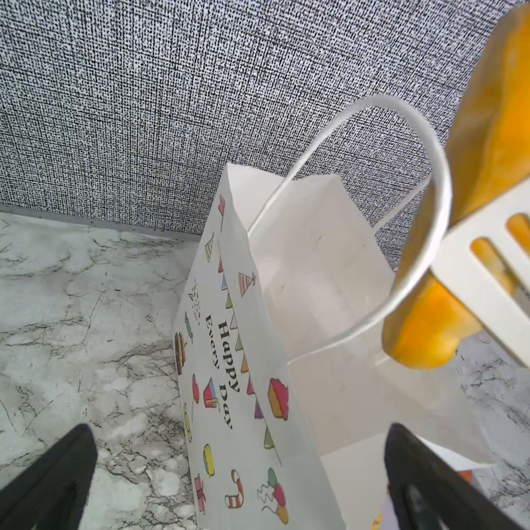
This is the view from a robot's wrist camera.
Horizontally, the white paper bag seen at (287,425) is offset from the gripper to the right.
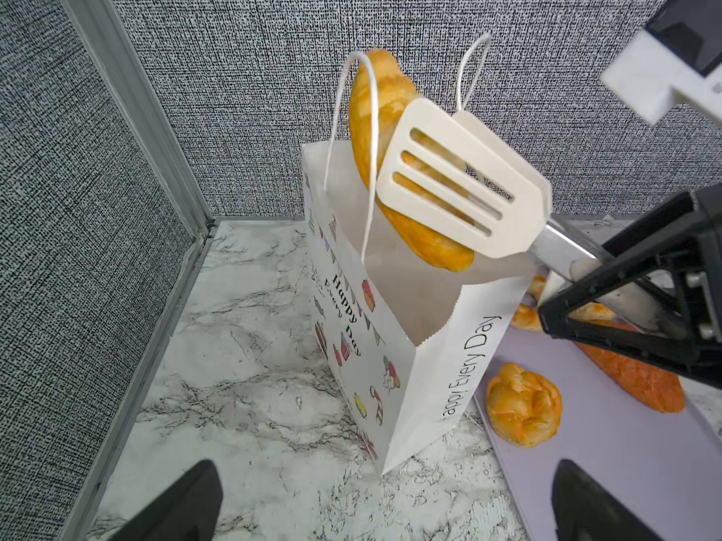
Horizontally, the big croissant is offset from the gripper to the right.
